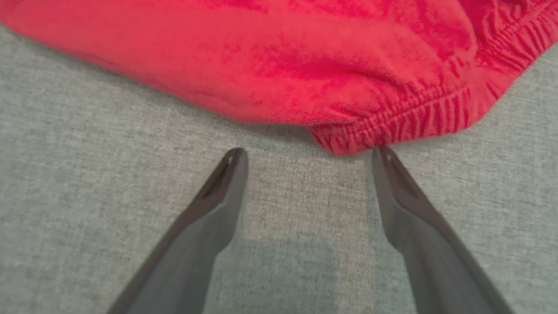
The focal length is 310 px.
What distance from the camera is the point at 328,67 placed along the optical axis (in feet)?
0.30

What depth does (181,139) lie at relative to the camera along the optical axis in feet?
0.35

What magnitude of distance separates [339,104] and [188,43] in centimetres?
4.9

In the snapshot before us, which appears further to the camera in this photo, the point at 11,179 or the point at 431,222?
the point at 11,179

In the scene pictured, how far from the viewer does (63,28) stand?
0.10 metres

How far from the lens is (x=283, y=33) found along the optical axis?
9.0 centimetres

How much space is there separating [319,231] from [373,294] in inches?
1.01

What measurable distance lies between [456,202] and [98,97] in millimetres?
131

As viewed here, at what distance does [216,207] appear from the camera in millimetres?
80

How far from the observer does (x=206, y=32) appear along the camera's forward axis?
0.308ft

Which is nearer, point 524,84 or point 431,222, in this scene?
point 431,222

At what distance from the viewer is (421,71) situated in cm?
9.2

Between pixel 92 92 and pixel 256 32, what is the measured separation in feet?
0.21

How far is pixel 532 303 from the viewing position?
102 mm

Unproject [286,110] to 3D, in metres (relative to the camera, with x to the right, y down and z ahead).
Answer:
(0.002, -0.014, 0.092)

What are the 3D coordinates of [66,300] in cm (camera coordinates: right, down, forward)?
(-6.4, 4.4, 9.9)

